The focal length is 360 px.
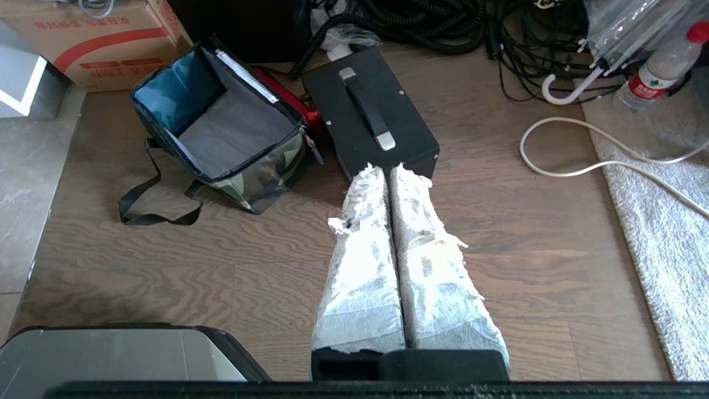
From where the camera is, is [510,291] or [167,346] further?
[510,291]

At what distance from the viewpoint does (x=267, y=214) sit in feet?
2.490

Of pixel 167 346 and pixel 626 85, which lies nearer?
pixel 167 346

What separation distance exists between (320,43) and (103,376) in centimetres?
79.1

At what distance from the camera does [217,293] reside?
0.703 meters

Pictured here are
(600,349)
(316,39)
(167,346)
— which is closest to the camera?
(167,346)

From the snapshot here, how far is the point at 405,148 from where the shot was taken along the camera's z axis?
62.9cm

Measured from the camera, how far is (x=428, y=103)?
0.834 meters

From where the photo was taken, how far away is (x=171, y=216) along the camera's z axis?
77.1cm

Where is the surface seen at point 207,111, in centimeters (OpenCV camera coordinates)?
(-35.6, -22.1, 85.8)

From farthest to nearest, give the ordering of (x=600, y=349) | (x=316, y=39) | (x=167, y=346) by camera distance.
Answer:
(x=316, y=39), (x=600, y=349), (x=167, y=346)

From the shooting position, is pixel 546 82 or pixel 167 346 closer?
pixel 167 346

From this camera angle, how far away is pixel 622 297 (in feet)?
2.119

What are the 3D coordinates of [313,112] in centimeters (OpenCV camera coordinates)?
(-8.1, -17.4, 69.0)

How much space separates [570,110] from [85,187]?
1.118 metres

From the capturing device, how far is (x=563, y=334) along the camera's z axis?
2.064ft

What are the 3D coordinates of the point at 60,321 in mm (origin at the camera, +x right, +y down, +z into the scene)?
(-585, 236, 705)

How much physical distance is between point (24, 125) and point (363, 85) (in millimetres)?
876

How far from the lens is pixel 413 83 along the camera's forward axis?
2.807 ft

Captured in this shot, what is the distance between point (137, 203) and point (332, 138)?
0.480m

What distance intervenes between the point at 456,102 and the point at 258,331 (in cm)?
65.1

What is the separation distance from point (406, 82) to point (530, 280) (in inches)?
20.43

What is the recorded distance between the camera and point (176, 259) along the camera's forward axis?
28.99 inches
